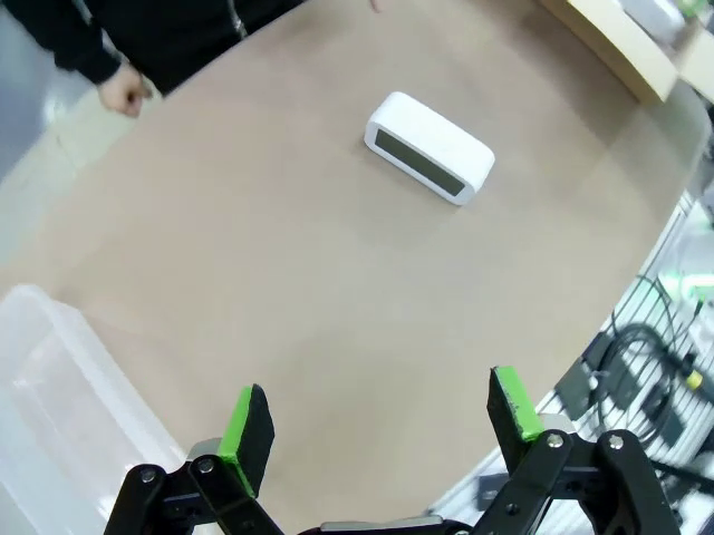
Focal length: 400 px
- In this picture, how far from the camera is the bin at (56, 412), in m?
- From the viewpoint of this photo, the bin at (56, 412) is 0.389 m away.
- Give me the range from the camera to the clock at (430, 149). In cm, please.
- From where the picture was taken, the clock at (430, 149) is about 38.8 cm away.
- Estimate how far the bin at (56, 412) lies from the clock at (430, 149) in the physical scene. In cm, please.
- A string stretched from the clock at (430, 149) to the bin at (56, 412) would measure 54.5 cm.
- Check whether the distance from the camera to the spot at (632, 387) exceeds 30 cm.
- yes
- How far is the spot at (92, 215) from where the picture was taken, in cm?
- From the lens, the spot at (92, 215) is about 42.3 cm away.
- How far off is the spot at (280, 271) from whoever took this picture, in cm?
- Looking through the camera, the spot at (280, 271) is about 43.3 cm away.
